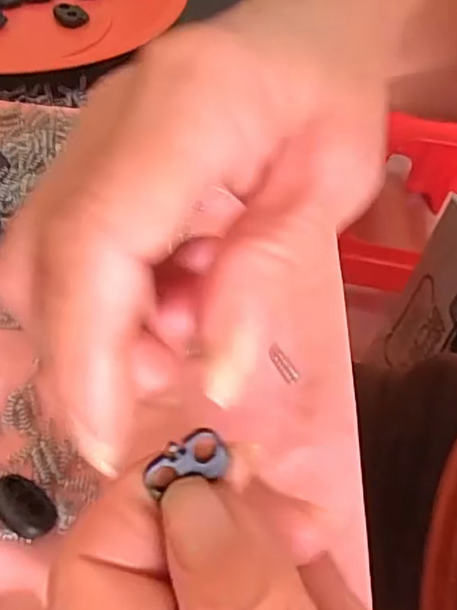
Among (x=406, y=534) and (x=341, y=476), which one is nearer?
(x=341, y=476)

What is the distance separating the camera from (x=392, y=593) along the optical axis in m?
0.353

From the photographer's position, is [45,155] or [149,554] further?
[45,155]

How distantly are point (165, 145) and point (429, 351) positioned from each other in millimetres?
735

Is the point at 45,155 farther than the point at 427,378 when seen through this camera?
No

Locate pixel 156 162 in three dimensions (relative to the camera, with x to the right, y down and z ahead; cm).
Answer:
(-1.3, -2.7, 10.7)

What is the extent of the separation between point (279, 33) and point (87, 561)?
156 mm

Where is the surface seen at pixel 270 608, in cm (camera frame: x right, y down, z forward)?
(0.7, 5.0, 10.5)

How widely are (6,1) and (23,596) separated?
325 mm

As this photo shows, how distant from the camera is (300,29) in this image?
0.183m

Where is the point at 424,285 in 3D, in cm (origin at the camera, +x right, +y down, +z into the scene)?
(26.3, -3.0, 82.5)

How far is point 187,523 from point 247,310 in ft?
0.142

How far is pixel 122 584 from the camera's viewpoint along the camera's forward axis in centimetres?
11.6

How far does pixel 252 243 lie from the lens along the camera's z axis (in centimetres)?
12.5

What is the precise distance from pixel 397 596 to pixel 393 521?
0.041 m

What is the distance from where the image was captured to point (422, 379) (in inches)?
16.54

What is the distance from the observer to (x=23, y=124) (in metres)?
0.279

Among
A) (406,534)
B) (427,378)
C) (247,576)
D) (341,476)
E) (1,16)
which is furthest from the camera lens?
(427,378)

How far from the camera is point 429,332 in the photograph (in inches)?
31.61

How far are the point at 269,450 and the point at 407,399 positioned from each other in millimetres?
237

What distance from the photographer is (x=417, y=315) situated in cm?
84.2

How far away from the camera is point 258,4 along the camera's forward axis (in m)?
0.179

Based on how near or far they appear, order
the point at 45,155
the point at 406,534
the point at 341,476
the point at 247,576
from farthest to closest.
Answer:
the point at 406,534 > the point at 45,155 > the point at 341,476 > the point at 247,576
